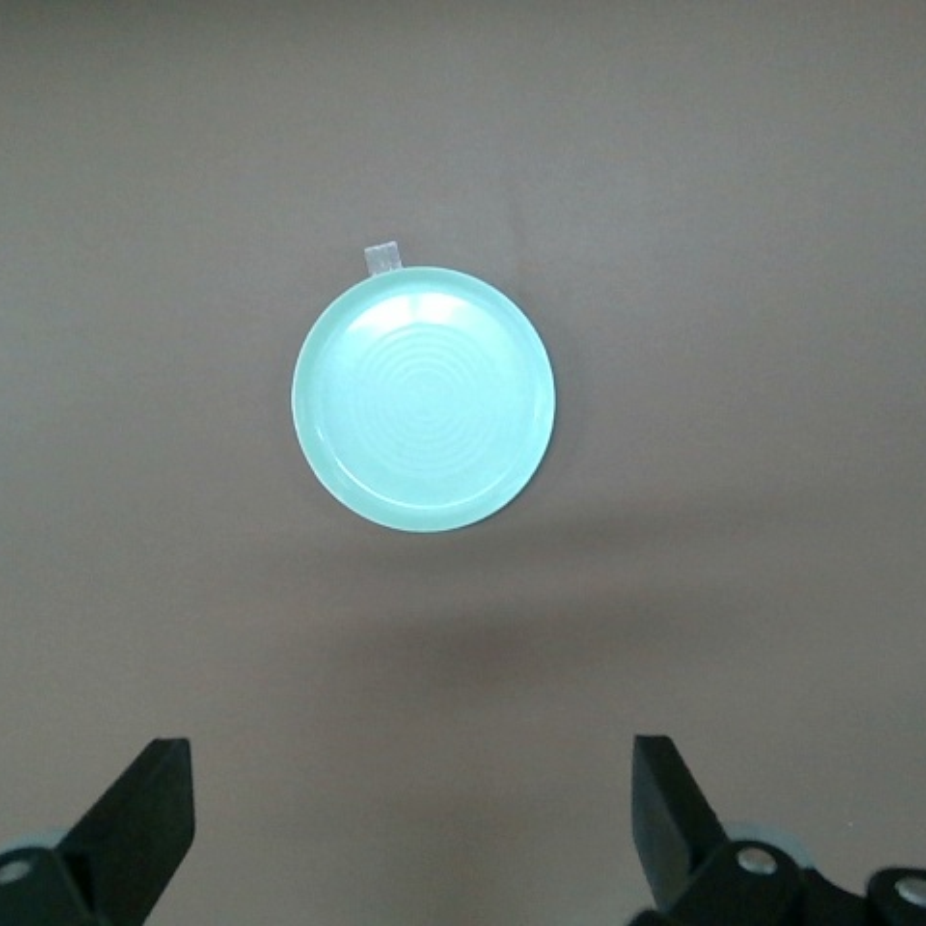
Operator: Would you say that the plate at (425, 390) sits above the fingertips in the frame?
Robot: yes
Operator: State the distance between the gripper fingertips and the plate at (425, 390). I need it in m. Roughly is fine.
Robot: 0.39 meters
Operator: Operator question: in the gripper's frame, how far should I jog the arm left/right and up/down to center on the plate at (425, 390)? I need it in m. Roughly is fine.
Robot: 0.01 meters to the left; 0.09 meters up
